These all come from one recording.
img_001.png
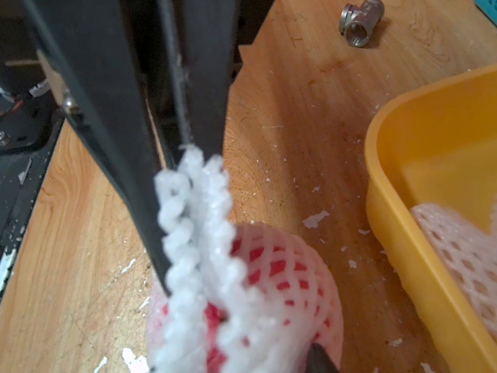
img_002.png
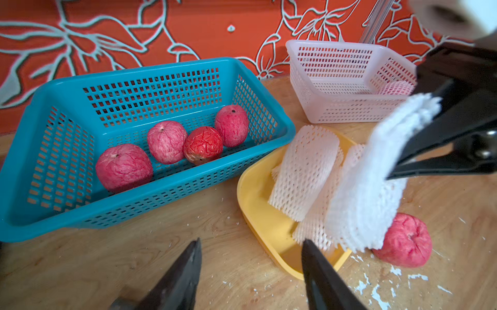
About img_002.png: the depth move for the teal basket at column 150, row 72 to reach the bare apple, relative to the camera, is closer
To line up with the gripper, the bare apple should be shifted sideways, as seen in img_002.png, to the left.
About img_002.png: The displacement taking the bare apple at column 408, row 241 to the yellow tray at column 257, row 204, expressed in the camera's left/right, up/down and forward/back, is 19.5 cm left, 2.6 cm up and 7.2 cm forward.
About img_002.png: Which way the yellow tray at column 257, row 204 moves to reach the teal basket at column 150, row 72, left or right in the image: left.
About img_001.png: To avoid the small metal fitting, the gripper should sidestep left.
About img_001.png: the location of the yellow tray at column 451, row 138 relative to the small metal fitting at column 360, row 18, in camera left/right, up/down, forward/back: 2.8 cm right, 12.6 cm down and 9.3 cm back
